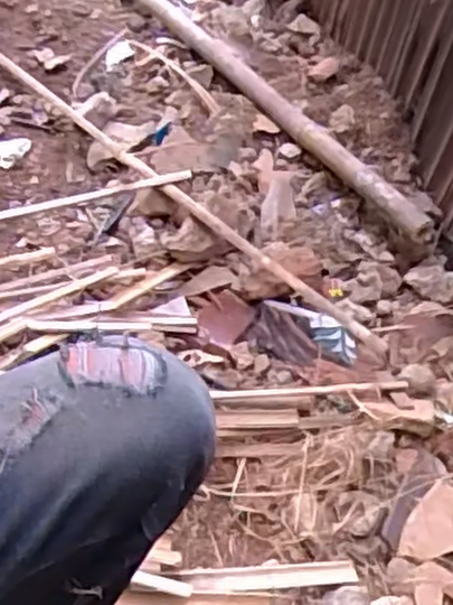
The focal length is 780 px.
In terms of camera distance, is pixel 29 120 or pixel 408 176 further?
pixel 29 120

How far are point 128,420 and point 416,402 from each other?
1.878 feet

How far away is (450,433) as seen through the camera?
0.92 metres

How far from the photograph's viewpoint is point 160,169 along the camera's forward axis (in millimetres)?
1192

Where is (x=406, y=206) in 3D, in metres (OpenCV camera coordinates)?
(0.234, -0.124, 1.051)

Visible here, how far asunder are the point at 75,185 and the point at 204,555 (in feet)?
2.09

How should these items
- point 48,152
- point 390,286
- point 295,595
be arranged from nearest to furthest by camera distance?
point 295,595, point 390,286, point 48,152

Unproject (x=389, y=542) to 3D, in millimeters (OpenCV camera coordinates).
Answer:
(175, 258, 839)

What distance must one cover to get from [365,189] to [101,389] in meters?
0.74

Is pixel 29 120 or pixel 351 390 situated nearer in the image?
pixel 351 390

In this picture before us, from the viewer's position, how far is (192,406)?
0.47 m

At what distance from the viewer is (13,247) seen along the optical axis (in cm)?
116.9

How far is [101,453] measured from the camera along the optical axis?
0.43 m

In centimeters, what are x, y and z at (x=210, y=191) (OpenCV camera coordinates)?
(-2.4, -16.4, 116.5)

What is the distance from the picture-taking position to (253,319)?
3.433 feet

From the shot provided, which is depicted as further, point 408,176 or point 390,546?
point 408,176

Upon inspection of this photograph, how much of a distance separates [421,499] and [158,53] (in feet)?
3.06

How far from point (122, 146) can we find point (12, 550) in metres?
0.91

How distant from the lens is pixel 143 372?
0.45m

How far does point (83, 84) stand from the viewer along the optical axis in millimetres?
1392

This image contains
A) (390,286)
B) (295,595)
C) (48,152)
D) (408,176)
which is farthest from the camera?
(48,152)

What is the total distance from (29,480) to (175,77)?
103.2cm

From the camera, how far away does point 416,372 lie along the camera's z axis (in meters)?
0.97
